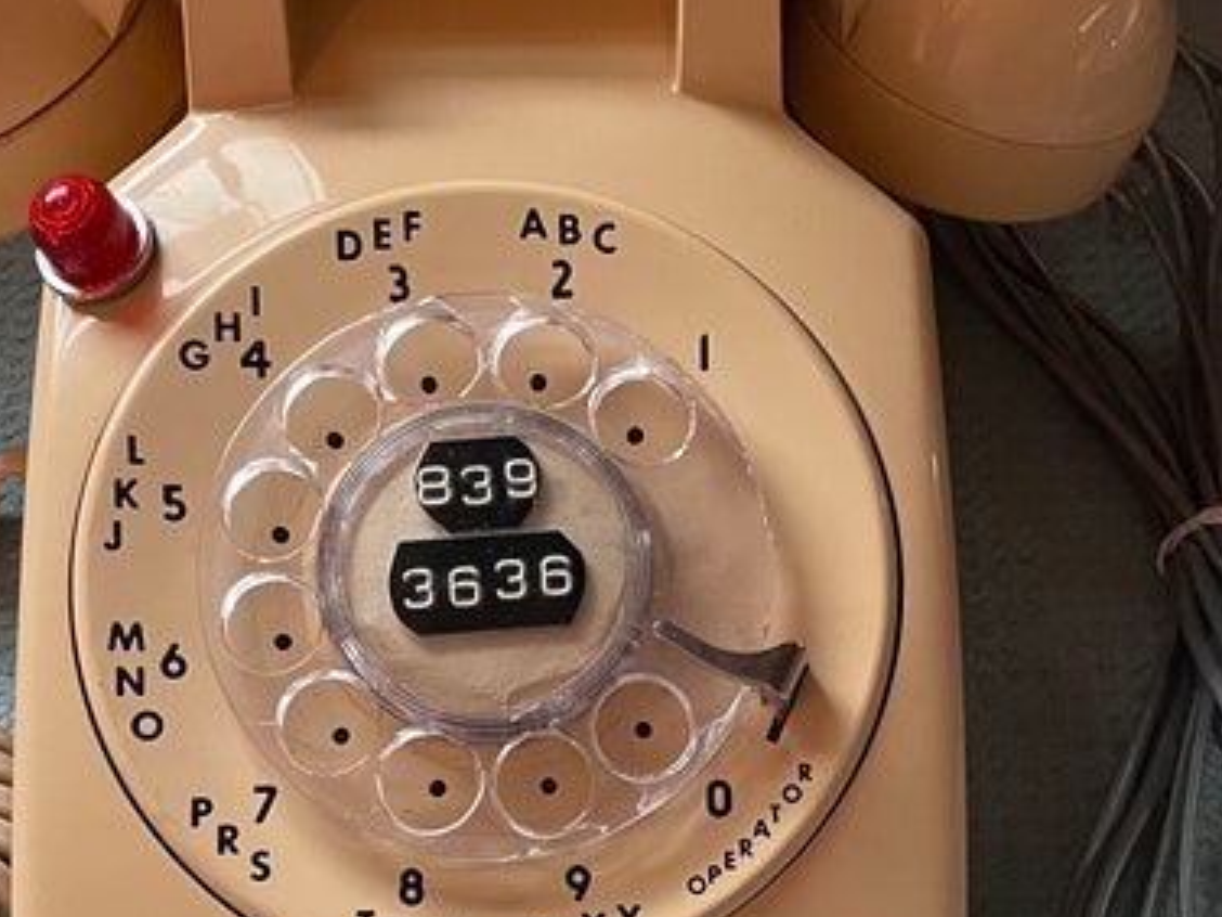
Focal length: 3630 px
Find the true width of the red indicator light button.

0.7 in

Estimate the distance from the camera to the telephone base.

22.0 in

